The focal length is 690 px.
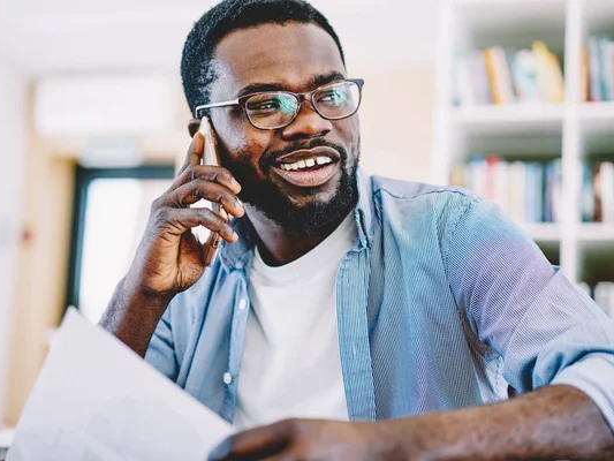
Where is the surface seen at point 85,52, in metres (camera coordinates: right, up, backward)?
(-1.31, 1.05, -4.07)

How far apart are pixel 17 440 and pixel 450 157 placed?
2.00 metres

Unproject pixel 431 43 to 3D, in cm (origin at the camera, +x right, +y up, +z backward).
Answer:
(66, 100, -370)

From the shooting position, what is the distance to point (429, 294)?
1.05 m

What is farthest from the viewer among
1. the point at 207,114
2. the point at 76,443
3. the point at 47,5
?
the point at 47,5

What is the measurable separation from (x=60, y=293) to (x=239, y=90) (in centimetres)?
382

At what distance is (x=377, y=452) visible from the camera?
1.64ft

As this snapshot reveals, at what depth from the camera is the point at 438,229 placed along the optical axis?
1.07 meters

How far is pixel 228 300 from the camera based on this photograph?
126 cm

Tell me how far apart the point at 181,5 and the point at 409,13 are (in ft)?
3.84

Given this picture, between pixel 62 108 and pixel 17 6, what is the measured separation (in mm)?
722

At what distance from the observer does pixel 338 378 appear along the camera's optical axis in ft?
3.56

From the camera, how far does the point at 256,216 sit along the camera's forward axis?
1.32 m

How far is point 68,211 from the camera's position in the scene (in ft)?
15.5

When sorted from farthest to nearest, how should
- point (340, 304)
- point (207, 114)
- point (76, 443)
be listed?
point (207, 114) > point (340, 304) > point (76, 443)

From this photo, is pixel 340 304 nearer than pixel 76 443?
No

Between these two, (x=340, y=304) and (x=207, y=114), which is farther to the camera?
(x=207, y=114)

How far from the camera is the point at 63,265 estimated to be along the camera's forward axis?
469 centimetres

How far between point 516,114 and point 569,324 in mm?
1766

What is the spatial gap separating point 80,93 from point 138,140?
17.5 inches

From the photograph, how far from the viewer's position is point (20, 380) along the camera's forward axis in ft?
14.2

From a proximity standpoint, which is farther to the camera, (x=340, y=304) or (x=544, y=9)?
(x=544, y=9)

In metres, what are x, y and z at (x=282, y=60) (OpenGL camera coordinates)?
(-0.04, 0.30, -1.20)
